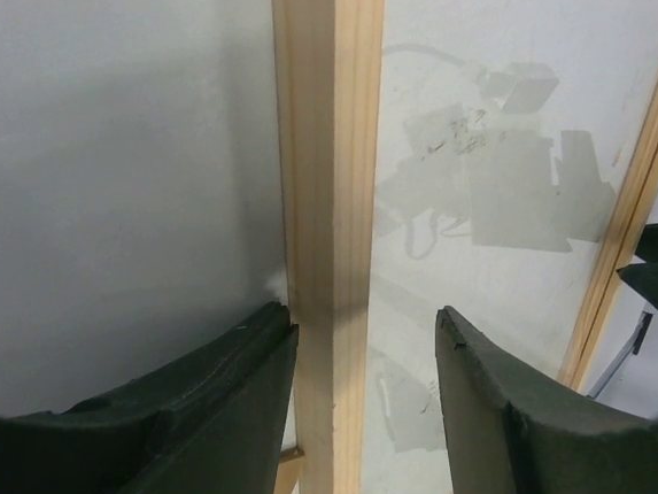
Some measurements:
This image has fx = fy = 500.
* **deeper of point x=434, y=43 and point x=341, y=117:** point x=434, y=43
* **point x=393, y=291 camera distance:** 191 millimeters
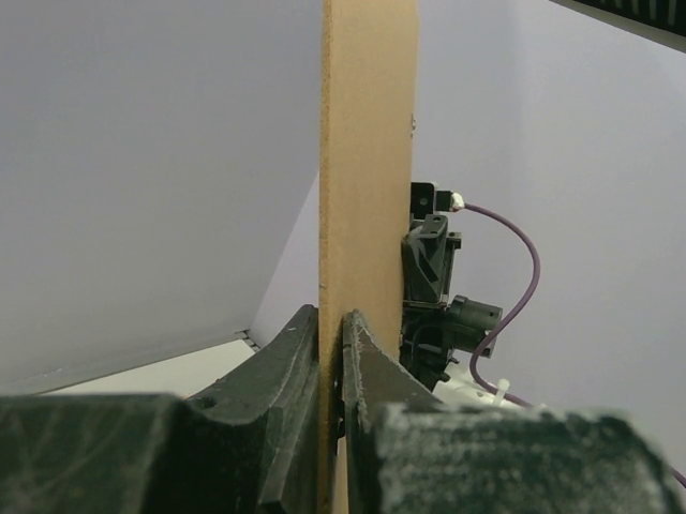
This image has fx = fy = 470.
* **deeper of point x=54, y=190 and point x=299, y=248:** point x=299, y=248
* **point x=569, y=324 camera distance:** 788 millimeters
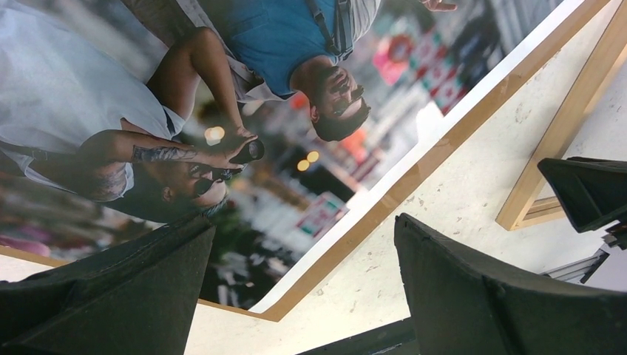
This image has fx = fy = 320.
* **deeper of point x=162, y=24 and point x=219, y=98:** point x=219, y=98
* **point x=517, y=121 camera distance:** 300 millimeters
